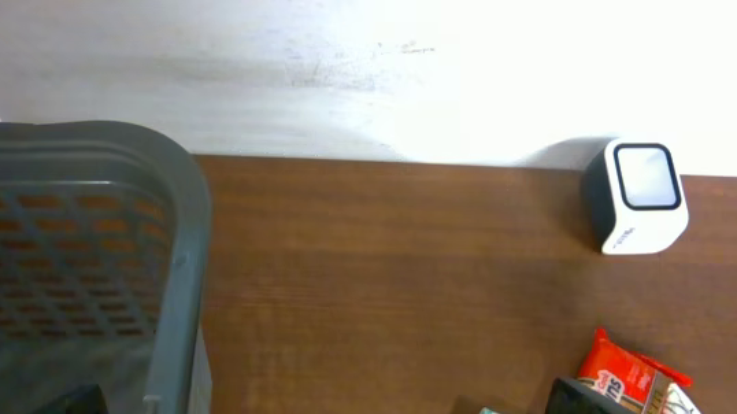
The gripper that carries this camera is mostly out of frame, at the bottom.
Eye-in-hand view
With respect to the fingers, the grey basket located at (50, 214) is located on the left.
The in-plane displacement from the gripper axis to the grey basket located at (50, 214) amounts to 177 millimeters left and 32 millimeters down.
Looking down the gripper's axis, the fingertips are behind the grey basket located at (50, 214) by 190 millimeters.
